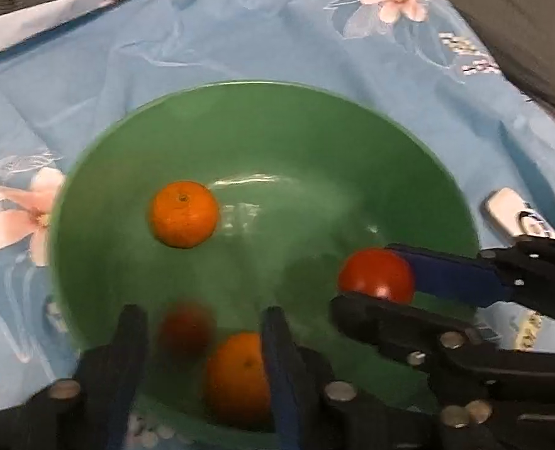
[request] The surface at (513, 385) is how far from the camera? Give it in inches.
[reply] 3.2 inches
[request] Guess how far the surface at (319, 439) is from the lens. Give it in inches.
[reply] 2.7 inches
[request] I need to know which of the orange at (237, 379) and the blurred red fruit at (185, 330) is farther from the camera.
[reply] The blurred red fruit
[request] Depth reading at the surface at (246, 257)? Give it in inches.
[reply] 9.5 inches
[request] Range to the surface at (316, 139)? Give it in inches.
[reply] 10.0 inches
[request] How far away from the viewer does the surface at (134, 180) sit? Give it in inches.
[reply] 8.5 inches
[request] Give me the range from the camera to the surface at (0, 167). Give it in inches.
[reply] 10.0 inches
